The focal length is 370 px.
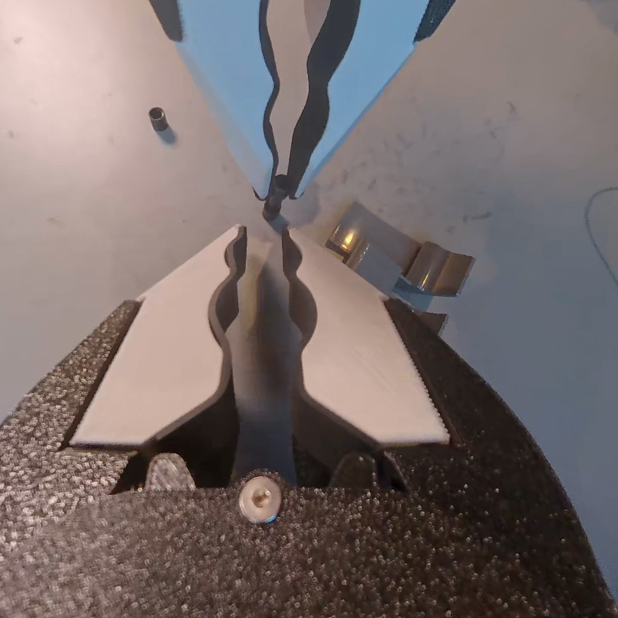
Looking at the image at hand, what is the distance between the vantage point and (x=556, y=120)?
7.96 inches

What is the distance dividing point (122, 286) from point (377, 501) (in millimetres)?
128

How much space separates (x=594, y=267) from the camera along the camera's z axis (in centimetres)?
18.8

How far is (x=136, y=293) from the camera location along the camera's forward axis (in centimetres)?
14.4

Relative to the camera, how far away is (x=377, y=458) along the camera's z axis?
2.67 inches

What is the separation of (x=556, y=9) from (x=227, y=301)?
27.5 centimetres

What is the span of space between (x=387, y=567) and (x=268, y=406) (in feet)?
0.33

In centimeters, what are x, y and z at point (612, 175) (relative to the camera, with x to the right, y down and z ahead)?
(15.6, -7.1, 20.1)

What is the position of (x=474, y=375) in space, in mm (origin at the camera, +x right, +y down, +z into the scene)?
(34, 13, 82)

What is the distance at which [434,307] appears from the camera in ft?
0.55

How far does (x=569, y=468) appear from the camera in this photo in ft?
0.55

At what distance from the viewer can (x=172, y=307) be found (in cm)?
9.1

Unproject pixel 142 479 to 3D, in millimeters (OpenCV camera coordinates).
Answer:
(-29, 28, 62)

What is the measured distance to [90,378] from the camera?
7.2 centimetres

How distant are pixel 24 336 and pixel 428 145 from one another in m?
0.20

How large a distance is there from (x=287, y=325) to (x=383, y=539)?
4.18 inches

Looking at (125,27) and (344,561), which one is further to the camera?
(125,27)

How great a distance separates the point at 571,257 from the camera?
18.7cm
